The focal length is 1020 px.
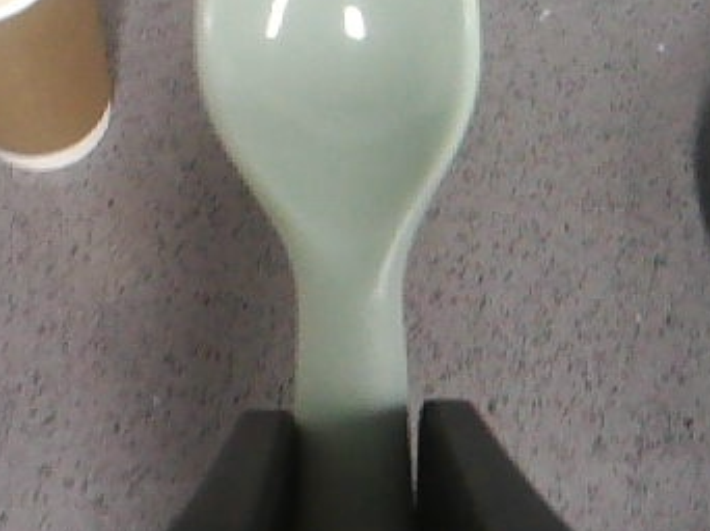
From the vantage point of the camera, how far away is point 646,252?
0.445m

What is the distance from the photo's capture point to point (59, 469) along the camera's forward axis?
0.400 m

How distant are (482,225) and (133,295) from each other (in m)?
0.153

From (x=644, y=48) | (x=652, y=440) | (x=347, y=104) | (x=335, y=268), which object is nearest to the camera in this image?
(x=335, y=268)

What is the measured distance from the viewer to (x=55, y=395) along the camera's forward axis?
411mm

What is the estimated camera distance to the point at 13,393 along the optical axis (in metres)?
0.411

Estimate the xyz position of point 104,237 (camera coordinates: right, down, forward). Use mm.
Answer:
(-107, -12, 439)

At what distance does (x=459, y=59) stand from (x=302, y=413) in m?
0.071

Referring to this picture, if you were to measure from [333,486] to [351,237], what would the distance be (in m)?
0.035

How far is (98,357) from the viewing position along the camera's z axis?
418 mm

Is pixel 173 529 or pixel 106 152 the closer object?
pixel 173 529

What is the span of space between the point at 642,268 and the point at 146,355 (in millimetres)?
213

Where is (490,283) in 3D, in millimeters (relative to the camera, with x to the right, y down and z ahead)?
(58, 8, 437)

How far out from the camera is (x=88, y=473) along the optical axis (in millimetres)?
399

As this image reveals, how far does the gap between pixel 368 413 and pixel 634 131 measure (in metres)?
0.383

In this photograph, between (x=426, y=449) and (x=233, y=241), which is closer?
(x=426, y=449)

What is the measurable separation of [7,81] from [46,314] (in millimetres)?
102

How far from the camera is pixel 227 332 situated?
0.424m

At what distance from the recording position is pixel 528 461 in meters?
0.408

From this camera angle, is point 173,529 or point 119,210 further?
point 119,210

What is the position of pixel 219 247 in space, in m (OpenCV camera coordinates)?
(-0.058, -0.008, 0.439)

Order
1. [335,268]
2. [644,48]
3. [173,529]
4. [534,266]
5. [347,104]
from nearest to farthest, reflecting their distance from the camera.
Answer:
[173,529] → [335,268] → [347,104] → [534,266] → [644,48]

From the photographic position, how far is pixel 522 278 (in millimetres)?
438
